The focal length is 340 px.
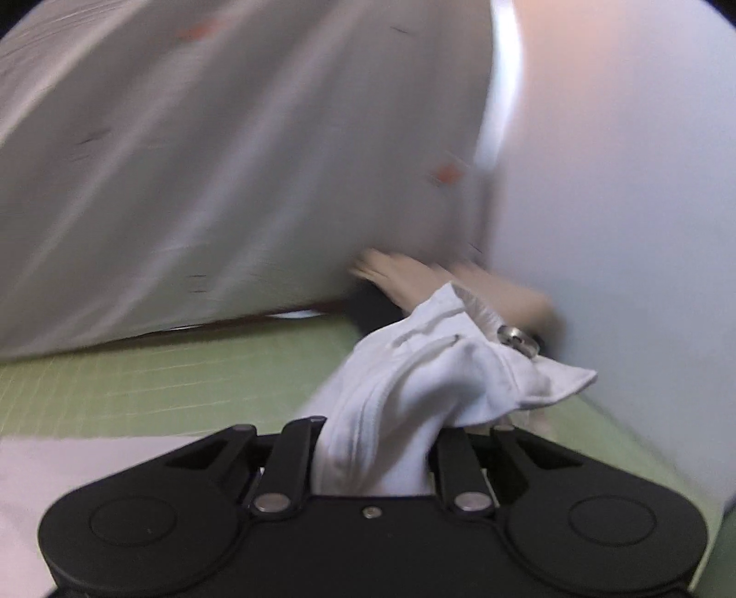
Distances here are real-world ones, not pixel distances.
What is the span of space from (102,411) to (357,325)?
0.40 meters

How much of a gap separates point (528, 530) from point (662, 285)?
45.8cm

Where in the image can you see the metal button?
(517, 342)

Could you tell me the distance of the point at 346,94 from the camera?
40.9 cm

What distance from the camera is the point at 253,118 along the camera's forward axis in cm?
38.2

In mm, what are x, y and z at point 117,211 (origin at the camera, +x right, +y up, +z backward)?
(-359, 148, -363)

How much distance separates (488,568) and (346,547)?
0.02m

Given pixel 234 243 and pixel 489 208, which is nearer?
pixel 234 243

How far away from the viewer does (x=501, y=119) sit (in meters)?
0.51

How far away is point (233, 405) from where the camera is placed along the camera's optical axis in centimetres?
37.6

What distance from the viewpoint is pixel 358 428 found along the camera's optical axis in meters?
0.08

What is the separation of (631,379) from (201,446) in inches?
20.38

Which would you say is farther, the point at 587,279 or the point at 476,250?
the point at 476,250

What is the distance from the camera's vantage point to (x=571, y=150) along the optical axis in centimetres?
41.7

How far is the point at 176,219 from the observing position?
0.41 metres

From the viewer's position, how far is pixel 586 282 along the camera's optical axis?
17.42 inches

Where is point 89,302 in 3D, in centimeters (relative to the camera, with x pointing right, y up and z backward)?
(-44.1, 2.4, -39.5)

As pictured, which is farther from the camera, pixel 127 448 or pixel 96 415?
pixel 96 415
